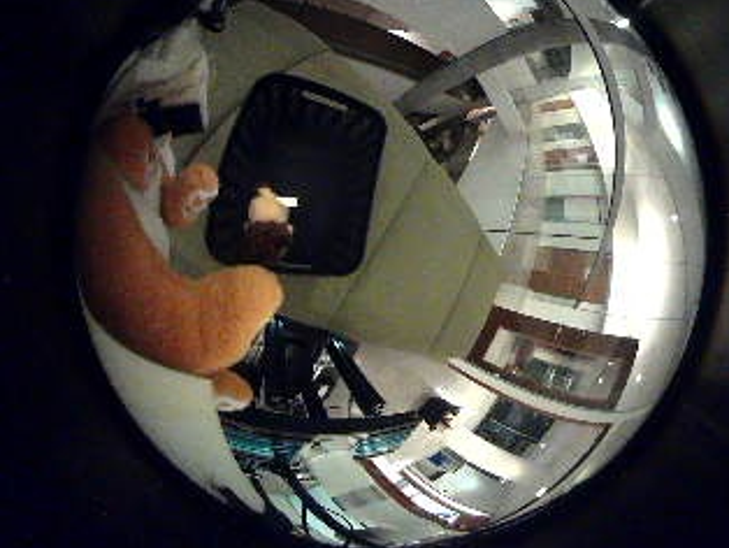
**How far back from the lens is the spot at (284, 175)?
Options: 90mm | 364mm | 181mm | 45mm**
364mm

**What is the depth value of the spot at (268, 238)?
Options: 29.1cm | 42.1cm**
29.1cm

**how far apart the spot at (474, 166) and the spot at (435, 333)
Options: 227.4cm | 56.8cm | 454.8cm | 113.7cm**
454.8cm

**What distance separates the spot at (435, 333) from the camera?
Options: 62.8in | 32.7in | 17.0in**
32.7in

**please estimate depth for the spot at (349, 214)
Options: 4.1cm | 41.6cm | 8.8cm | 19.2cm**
41.6cm

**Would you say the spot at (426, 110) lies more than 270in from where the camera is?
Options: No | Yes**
No

